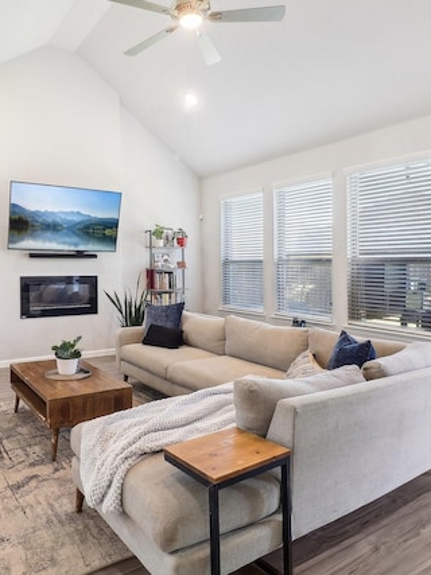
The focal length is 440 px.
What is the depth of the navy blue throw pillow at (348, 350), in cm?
275.0
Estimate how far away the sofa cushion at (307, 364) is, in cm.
310.7
